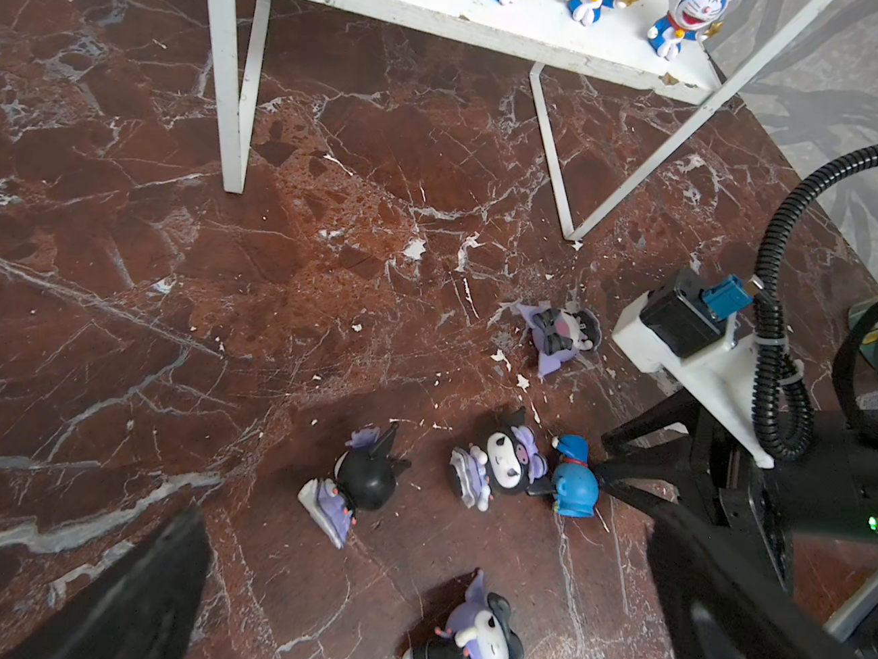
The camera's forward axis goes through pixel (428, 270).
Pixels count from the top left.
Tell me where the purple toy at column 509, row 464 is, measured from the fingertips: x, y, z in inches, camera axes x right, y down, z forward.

(1.9, 2.2, 7.1)

